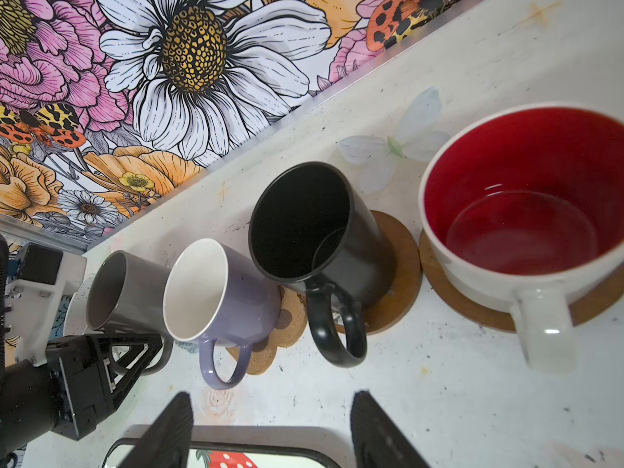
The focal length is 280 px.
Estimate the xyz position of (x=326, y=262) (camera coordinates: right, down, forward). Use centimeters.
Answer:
(0.6, 1.6, 16.0)

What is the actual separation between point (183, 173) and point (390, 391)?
483 mm

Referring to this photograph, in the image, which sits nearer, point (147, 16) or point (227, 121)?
point (147, 16)

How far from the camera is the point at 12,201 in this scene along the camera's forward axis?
51.6 centimetres

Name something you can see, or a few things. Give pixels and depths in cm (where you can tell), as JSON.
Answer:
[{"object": "grey cup", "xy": [122, 291]}, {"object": "paw-shaped mat", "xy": [285, 325], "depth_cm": 27.7}, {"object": "brown disc", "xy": [403, 261], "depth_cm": 24.0}]

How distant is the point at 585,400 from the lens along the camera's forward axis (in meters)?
0.176

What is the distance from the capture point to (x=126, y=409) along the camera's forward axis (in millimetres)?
350

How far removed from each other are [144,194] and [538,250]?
0.620 meters

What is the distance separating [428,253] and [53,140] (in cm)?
57.3

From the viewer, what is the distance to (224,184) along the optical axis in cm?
42.7

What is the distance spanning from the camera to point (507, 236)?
210mm

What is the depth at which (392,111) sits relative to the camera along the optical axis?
32.0 cm

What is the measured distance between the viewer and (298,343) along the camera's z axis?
0.269 meters

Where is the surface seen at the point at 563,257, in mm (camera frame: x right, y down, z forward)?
(148, 14, 192)

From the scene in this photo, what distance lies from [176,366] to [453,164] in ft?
1.192

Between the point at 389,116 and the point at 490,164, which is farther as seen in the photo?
the point at 389,116

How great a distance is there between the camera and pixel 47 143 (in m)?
0.414

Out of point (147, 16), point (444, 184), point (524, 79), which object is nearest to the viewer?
point (444, 184)
